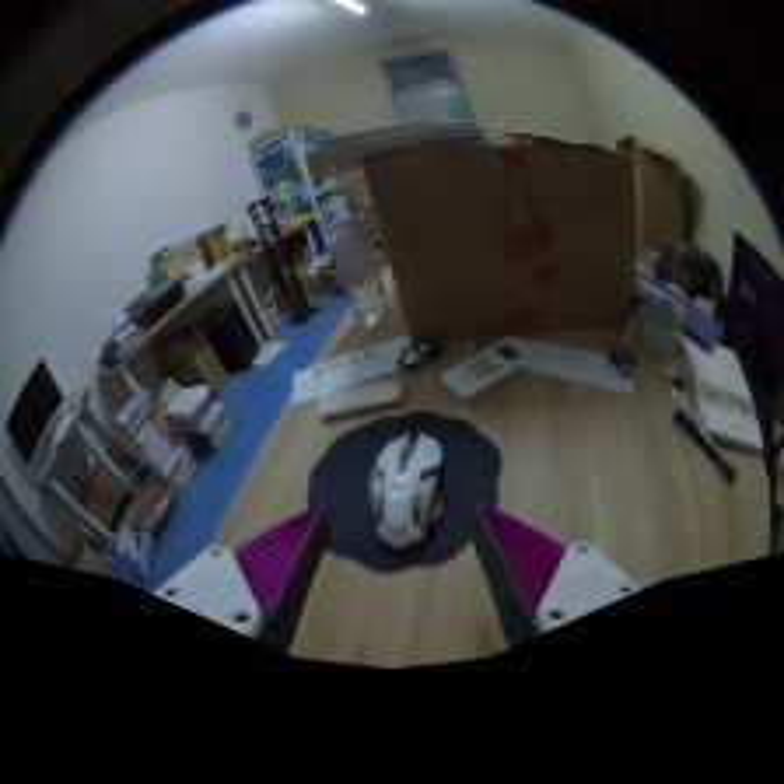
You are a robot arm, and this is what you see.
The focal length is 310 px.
**Question:** Teleop here, how wide is the white mouse at (407, 474) so I can set the jaws (meters)?
**Answer:** Approx. 0.062 m

**Question:** whats closer to the camera the big cardboard box at (519, 236) or the white mouse at (407, 474)
**Answer:** The white mouse

